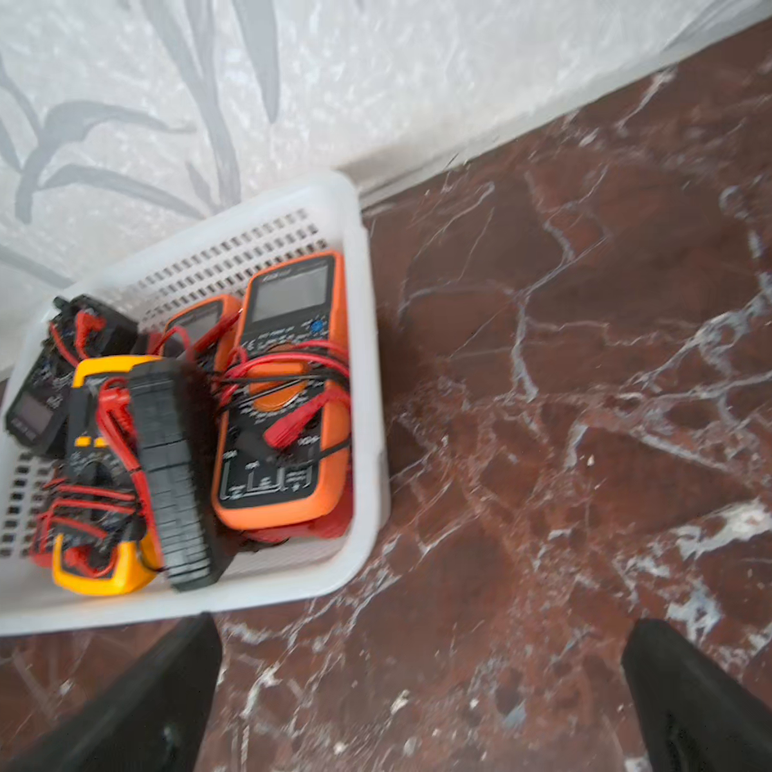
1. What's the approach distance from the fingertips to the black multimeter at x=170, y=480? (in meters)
0.123
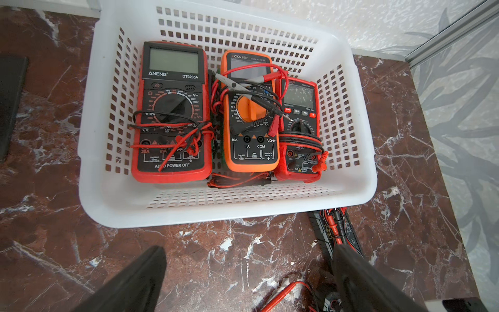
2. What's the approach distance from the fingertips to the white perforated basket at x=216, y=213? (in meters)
0.074
